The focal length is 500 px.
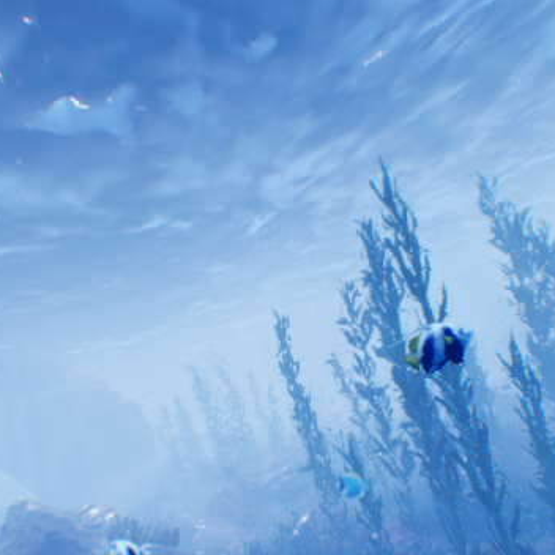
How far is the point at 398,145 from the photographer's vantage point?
2017 centimetres

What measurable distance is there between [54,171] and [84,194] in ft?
5.95

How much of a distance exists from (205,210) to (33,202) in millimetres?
6517

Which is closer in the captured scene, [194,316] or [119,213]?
[119,213]

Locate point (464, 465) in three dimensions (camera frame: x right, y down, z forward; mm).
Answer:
(3409, 3451, 8668)

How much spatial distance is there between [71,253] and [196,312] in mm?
21503

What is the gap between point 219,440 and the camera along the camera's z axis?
31910 mm

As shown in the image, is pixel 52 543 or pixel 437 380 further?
pixel 52 543

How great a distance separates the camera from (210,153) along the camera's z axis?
15949 mm

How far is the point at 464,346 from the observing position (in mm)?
4557

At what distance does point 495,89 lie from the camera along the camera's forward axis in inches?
710

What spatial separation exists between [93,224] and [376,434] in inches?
730

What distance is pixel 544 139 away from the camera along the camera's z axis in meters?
25.5

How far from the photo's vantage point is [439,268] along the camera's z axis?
66.5 metres

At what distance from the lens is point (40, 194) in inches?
592

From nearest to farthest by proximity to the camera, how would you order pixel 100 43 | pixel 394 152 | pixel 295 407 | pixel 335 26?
pixel 100 43, pixel 335 26, pixel 295 407, pixel 394 152

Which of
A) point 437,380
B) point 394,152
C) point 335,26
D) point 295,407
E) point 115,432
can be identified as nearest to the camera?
point 437,380

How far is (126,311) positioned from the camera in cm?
3266

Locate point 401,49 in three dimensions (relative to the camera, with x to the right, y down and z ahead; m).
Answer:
(3.20, -5.68, 13.88)

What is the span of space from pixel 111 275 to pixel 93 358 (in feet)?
85.4

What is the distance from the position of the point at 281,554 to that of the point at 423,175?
732 inches

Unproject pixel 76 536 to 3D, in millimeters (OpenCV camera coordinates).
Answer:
(-5197, 6729, 12326)

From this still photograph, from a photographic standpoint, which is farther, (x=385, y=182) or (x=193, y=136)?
(x=193, y=136)
